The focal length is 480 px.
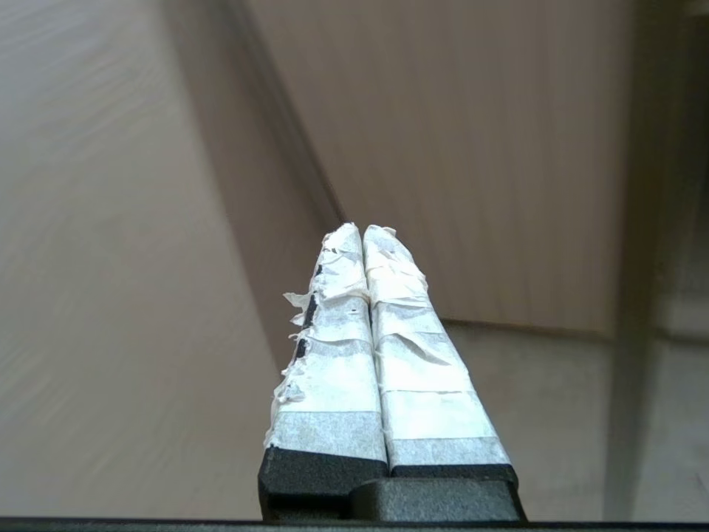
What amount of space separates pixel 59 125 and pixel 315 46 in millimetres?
291

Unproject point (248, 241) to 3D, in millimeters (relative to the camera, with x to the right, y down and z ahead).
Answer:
(-150, -34, 664)

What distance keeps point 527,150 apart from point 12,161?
0.538 meters

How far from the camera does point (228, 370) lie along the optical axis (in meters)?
0.636

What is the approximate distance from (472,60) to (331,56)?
159 millimetres

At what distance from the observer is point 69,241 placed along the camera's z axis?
1.438 ft

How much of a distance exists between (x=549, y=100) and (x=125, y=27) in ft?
1.500

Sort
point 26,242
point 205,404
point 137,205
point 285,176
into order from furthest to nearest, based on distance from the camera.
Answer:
1. point 285,176
2. point 205,404
3. point 137,205
4. point 26,242

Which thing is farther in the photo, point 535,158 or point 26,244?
point 535,158

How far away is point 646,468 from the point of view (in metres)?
0.697

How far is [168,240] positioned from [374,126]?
0.969 feet

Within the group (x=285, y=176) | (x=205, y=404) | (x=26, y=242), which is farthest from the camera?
(x=285, y=176)

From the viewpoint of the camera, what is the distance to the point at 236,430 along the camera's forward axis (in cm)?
65.6

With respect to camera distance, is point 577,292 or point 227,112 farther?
point 577,292

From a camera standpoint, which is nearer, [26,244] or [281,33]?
[26,244]

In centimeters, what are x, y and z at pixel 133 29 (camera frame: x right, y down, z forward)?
(-23.7, -25.4, 49.6)

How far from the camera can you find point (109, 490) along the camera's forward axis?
0.478 meters

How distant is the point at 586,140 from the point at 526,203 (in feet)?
0.389

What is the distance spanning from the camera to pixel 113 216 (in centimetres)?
48.0

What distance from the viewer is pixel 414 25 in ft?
1.645

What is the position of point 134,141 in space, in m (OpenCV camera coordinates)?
(-0.238, -0.134, 0.500)

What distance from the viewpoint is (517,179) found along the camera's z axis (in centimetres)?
62.1

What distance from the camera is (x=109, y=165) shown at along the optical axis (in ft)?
1.562
